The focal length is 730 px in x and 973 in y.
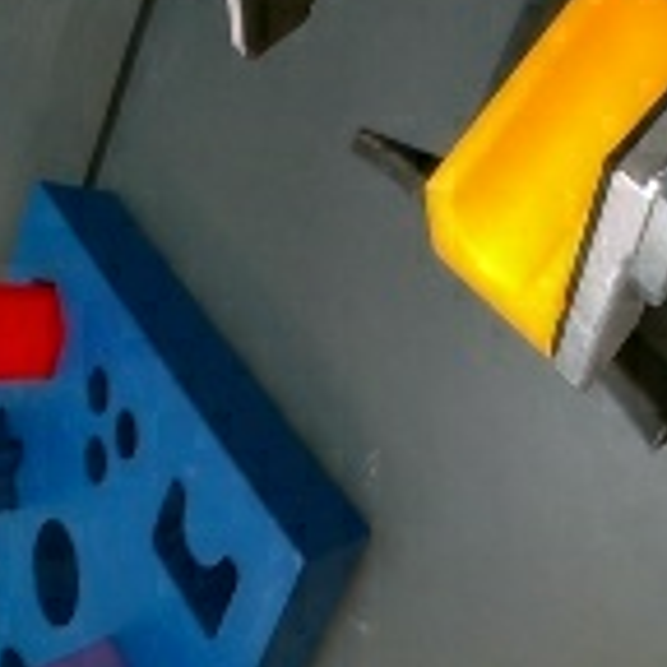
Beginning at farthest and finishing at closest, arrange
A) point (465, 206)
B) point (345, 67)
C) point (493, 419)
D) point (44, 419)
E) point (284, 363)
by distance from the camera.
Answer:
1. point (44, 419)
2. point (284, 363)
3. point (345, 67)
4. point (493, 419)
5. point (465, 206)

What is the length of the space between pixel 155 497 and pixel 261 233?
0.355 ft

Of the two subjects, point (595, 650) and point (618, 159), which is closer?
point (618, 159)

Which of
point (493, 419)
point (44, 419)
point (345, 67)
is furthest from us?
point (44, 419)

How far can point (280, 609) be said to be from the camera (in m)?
0.296

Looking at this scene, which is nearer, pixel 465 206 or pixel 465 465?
pixel 465 206

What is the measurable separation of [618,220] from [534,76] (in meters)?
0.118

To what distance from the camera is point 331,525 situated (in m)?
0.316

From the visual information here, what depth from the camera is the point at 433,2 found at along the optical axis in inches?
12.08

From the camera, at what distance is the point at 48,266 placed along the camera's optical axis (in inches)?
15.41

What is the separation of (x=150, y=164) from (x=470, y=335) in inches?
8.35

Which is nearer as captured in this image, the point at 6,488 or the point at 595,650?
the point at 595,650

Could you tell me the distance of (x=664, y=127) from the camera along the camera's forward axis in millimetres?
104

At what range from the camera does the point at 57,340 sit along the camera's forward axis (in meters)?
0.383

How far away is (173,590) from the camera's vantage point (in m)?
0.334

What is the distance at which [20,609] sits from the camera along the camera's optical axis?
40.9 cm

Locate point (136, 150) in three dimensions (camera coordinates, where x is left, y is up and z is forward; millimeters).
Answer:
(114, 80, 424)

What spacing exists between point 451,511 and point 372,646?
0.063 meters

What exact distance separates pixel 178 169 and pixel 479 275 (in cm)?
23.5

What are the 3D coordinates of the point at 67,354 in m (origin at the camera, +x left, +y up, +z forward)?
(0.137, -0.008, 0.381)

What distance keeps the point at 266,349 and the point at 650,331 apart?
7.30 inches

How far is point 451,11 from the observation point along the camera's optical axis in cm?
30.1

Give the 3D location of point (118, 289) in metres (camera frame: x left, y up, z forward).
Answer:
(0.106, 0.017, 0.362)
